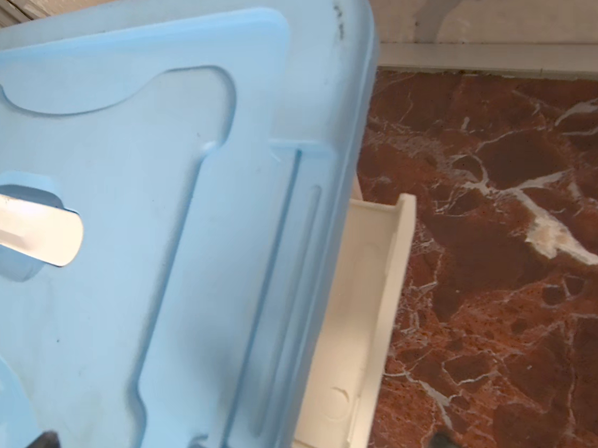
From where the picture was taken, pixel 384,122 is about 31.5 centimetres away.
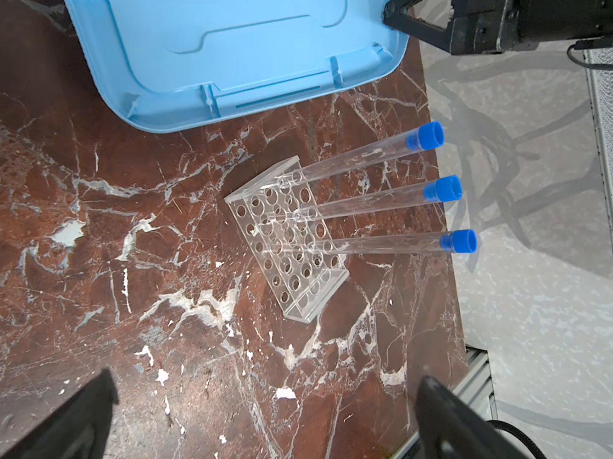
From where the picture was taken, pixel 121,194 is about 21.9 centimetres away.
